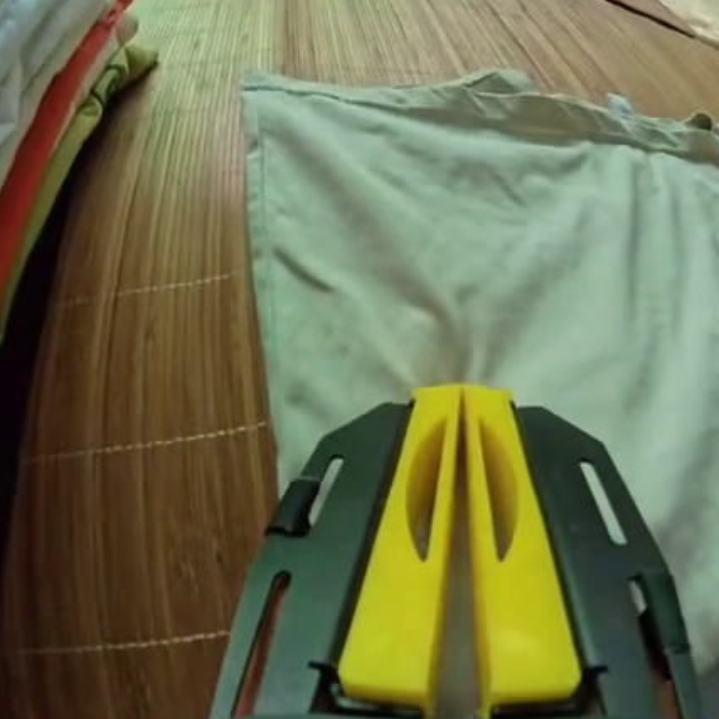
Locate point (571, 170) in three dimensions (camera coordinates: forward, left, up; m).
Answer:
(0.288, -0.139, 0.132)

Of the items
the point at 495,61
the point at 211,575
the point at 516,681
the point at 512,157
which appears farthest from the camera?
the point at 495,61

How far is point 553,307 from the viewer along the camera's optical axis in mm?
223

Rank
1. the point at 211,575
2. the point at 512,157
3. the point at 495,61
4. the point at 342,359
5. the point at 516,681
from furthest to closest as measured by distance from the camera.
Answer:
1. the point at 495,61
2. the point at 512,157
3. the point at 342,359
4. the point at 211,575
5. the point at 516,681

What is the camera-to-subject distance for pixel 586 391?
200mm

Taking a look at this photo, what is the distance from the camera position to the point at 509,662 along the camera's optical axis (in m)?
0.06

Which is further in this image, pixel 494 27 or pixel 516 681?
pixel 494 27

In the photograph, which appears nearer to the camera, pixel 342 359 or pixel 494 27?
pixel 342 359

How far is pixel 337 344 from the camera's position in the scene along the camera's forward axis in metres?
0.20

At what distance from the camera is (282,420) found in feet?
0.60

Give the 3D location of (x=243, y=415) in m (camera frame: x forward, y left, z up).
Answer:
(0.191, 0.048, -0.022)

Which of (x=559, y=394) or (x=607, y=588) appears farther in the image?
(x=559, y=394)

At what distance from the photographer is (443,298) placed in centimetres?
21.5

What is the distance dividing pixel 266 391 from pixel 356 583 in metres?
0.13

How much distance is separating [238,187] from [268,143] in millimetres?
39

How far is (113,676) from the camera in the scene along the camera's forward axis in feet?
0.45

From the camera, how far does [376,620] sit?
66mm

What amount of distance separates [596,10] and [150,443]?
0.81m

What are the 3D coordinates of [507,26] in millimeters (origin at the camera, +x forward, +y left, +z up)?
(448, -148, 383)

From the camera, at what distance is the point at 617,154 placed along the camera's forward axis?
12.47 inches

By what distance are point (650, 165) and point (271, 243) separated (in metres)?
0.31

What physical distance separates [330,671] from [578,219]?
278 millimetres

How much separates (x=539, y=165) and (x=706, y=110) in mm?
419
